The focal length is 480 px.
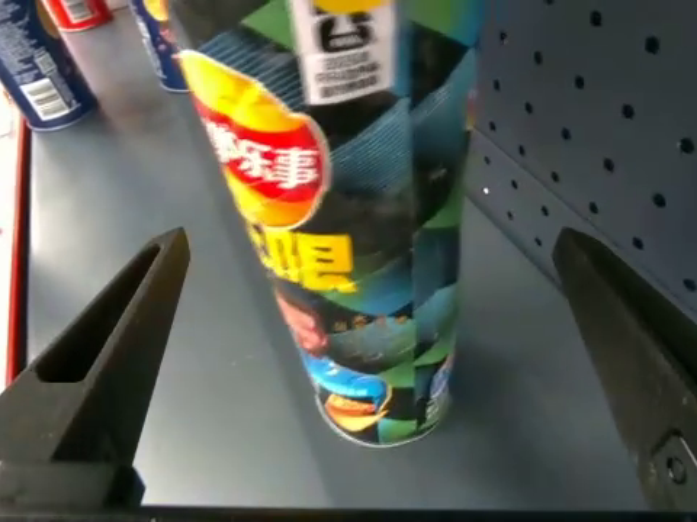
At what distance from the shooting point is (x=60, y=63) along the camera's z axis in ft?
1.372

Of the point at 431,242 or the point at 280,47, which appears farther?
the point at 431,242

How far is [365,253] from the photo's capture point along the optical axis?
0.128 m

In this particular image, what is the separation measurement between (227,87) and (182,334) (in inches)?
8.33

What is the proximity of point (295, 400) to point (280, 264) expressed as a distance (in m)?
0.130

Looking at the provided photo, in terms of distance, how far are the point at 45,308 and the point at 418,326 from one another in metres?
0.258

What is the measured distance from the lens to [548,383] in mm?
240

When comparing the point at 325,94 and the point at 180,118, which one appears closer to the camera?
the point at 325,94

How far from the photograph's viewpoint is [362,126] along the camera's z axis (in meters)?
0.101

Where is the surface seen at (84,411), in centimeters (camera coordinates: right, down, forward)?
(-4.2, 2.4, 7.5)

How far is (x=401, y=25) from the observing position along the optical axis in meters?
0.088

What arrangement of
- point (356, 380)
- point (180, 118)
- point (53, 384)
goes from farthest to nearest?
point (180, 118) > point (356, 380) > point (53, 384)

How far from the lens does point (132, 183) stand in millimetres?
380

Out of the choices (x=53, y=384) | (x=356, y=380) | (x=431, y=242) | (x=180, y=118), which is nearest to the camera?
(x=53, y=384)

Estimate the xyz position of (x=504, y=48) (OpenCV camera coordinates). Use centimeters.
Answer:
(7.6, -10.4, 23.7)

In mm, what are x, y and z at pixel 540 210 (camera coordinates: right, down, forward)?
(102, -26, 258)

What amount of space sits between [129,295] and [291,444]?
0.512 feet

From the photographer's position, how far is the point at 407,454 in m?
0.225

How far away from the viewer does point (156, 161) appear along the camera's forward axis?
0.396m

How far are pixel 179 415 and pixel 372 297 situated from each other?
15.7 cm

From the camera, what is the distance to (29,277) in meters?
0.321

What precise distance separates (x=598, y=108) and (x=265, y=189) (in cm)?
15.1

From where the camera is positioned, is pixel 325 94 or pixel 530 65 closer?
pixel 325 94
